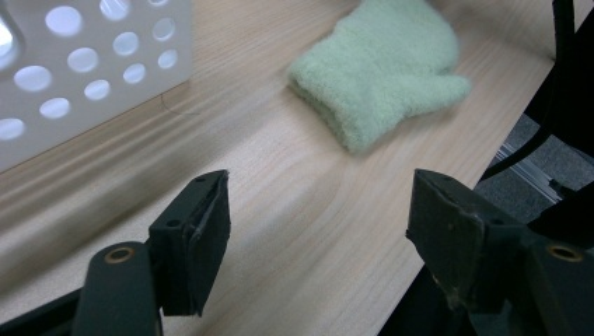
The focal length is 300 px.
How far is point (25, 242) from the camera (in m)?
0.10
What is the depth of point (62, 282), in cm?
9.9
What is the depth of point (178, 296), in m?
0.07
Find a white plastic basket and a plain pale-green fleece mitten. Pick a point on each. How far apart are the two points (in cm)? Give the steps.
White plastic basket: pixel (84, 69), depth ~ 10.2 cm
Plain pale-green fleece mitten: pixel (381, 69), depth ~ 15.8 cm
Difference across the image ~ 11.8 cm
Depth difference = 15.8 - 10.2 = 5.6 cm
Straight-line distance = sqrt(difference across the image**2 + depth difference**2) = sqrt(11.8**2 + 5.6**2) = 13.1 cm
